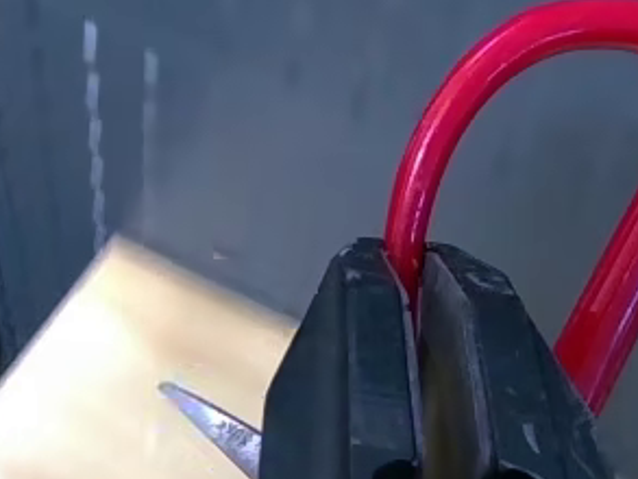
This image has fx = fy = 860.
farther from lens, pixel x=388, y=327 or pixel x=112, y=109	Pixel x=112, y=109.
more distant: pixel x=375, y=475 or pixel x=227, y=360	Pixel x=227, y=360.
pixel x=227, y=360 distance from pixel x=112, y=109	0.116 m.
